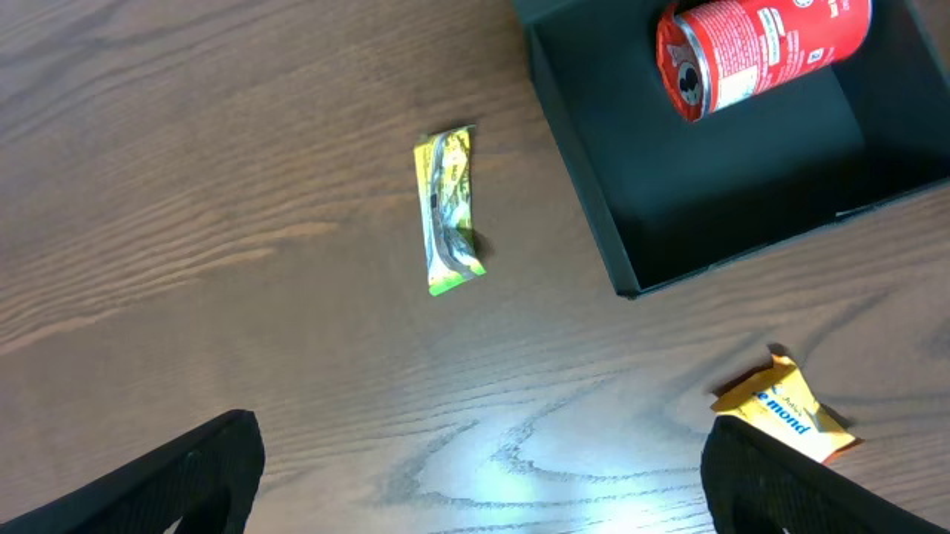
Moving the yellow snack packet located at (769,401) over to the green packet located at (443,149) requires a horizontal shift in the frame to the left.
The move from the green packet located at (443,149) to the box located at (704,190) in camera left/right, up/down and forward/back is 7.4 inches to the right, 1.2 inches down and 0.1 inches back.
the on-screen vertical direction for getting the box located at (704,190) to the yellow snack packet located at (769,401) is down
